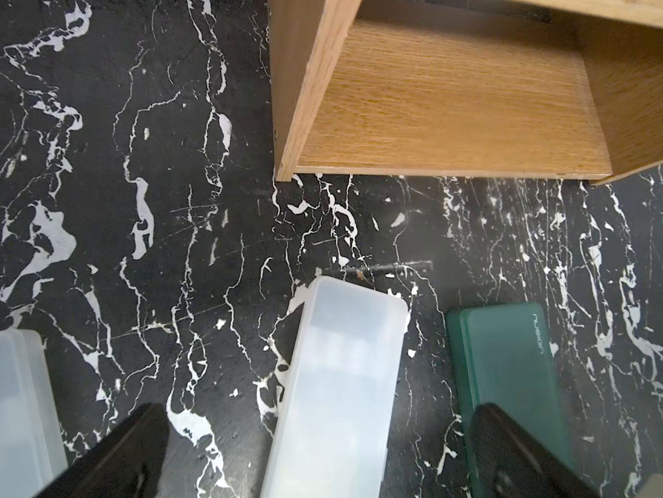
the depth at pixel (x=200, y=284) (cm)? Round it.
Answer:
22
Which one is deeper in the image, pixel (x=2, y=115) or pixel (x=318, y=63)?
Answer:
pixel (x=2, y=115)
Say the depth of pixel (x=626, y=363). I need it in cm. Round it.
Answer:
30
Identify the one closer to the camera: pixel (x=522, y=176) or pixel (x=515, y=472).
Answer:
pixel (x=515, y=472)
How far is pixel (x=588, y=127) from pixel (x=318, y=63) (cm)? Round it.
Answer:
31
